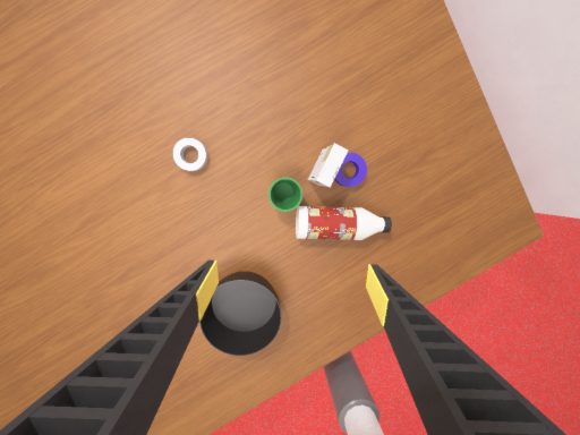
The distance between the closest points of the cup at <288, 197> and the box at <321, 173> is 2.3 cm.
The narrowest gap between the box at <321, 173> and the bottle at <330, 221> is 3.7 cm.
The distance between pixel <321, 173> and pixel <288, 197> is 11.4 cm.
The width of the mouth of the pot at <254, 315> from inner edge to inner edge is 13.9 cm.
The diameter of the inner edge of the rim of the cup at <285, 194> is 5.0 cm.
